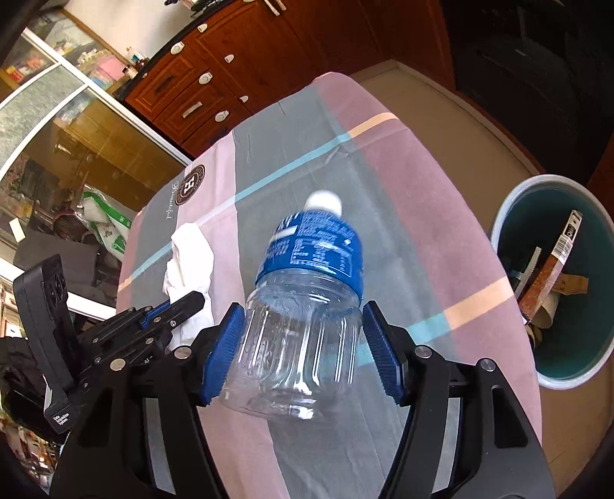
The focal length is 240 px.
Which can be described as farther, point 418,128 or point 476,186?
point 418,128

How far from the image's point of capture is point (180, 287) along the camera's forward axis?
0.19 m

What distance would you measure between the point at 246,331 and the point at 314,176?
0.581 ft

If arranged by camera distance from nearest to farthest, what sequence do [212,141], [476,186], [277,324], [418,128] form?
1. [277,324]
2. [476,186]
3. [418,128]
4. [212,141]

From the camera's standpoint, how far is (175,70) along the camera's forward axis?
0.72 metres

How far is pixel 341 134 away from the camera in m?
0.24

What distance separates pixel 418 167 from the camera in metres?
0.18

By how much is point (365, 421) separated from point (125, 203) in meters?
1.10

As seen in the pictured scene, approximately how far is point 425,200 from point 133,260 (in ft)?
1.63

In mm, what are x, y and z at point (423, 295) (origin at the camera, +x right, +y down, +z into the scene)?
(82, 33, 145)

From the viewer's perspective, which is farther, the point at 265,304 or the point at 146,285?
the point at 146,285

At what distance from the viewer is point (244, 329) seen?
0.10 meters

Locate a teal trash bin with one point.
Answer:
(557, 369)

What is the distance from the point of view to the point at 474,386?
0.181 feet

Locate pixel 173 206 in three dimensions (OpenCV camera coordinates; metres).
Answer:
(-0.232, -0.073, 0.373)

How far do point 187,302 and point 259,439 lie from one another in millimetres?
135

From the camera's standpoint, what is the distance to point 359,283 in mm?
122

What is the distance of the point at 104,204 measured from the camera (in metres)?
0.68

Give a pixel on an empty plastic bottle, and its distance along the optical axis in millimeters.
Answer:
(307, 292), 109 millimeters
